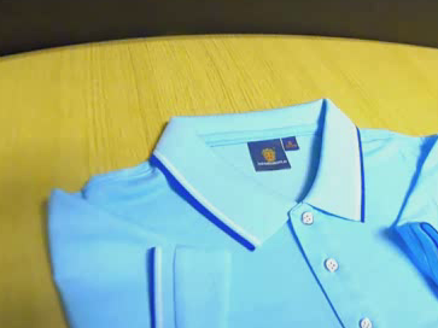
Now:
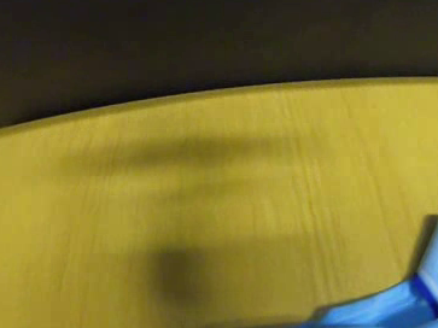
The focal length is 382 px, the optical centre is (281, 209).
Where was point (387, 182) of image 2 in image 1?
[130, 92]
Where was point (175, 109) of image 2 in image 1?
[3, 62]
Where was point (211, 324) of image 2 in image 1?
[7, 178]
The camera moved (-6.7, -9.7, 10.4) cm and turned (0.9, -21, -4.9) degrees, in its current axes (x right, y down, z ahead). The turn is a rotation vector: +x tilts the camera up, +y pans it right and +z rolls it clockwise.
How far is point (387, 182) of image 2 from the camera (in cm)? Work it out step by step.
Same point in image 1: (130, 92)
Lens distortion: too large to triangulate
Estimated depth ≈ 21.8 cm
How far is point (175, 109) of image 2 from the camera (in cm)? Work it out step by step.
Same point in image 1: (3, 62)
Lens distortion: too large to triangulate
Estimated depth ≈ 24.6 cm
